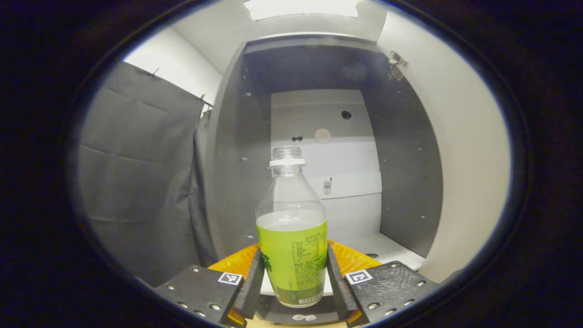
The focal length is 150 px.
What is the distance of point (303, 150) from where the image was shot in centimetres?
47.4

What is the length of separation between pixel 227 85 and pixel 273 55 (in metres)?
0.215

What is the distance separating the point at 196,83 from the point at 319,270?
1.965m

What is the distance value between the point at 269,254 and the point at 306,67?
51.0 cm

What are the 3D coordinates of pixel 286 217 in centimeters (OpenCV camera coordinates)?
(-0.3, 4.5, 10.2)

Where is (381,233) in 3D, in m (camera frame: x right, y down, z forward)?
(0.324, 0.274, 0.390)

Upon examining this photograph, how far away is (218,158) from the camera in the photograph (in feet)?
0.619

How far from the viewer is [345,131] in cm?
46.8

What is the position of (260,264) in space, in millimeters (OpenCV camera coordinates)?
(-27, 102, 101)

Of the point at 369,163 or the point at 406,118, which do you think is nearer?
the point at 406,118

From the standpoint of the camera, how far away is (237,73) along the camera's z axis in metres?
0.233

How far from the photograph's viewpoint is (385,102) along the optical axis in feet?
1.091

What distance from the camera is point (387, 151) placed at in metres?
0.379

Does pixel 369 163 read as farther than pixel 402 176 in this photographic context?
Yes

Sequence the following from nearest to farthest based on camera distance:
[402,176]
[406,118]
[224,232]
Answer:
1. [224,232]
2. [406,118]
3. [402,176]

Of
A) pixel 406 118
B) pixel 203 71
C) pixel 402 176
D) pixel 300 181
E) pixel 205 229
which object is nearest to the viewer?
pixel 300 181

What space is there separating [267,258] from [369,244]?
15.86 inches

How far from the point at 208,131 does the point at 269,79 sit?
375 mm

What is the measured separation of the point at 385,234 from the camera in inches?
14.30

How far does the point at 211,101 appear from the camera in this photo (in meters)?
1.267

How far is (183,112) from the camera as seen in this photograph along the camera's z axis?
0.863 metres

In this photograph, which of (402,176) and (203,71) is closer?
(402,176)

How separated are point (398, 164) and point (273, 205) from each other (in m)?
0.380
